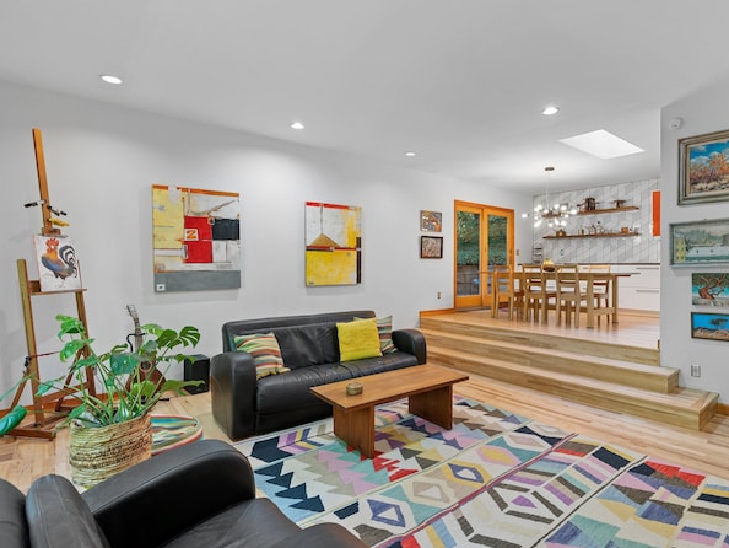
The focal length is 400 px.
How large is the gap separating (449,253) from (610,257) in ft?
11.1

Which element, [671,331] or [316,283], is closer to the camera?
[671,331]

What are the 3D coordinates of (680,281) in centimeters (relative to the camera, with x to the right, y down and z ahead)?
(295, 7, 383)

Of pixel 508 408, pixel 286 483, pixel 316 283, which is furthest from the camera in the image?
pixel 316 283

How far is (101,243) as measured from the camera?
12.3ft

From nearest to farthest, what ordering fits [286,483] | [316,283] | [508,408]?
[286,483] → [508,408] → [316,283]

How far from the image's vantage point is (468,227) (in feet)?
24.2

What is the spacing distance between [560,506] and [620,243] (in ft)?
22.7

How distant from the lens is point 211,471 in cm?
145

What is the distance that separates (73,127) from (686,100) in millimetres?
5608

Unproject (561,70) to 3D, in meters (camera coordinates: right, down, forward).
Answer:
(1.54, -1.59, 3.16)

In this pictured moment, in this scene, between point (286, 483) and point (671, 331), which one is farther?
point (671, 331)

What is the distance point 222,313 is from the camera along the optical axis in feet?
14.6

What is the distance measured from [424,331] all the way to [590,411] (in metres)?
2.84

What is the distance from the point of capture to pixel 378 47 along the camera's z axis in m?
2.80

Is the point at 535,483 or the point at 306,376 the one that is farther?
the point at 306,376

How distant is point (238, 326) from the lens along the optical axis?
3.62 metres

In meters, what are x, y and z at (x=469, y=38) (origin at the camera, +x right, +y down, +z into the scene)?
(0.70, -1.59, 2.70)

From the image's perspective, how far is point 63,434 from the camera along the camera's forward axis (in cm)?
311

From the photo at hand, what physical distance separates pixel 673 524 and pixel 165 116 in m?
5.03

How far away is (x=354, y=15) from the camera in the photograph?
2.44 m

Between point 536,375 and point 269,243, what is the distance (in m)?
3.34

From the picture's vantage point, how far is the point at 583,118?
13.6 ft
